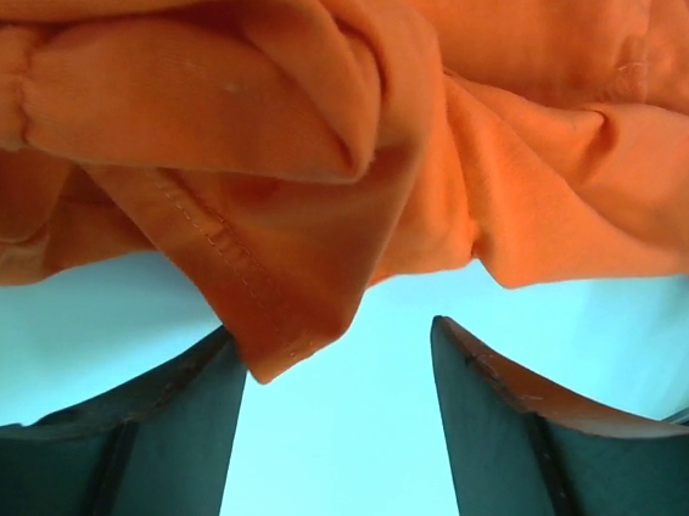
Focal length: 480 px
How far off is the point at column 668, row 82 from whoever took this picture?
Approximately 0.205 meters.
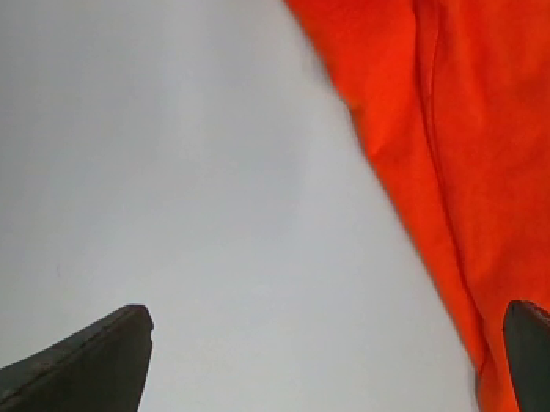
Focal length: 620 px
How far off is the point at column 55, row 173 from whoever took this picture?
Approximately 0.254 meters.
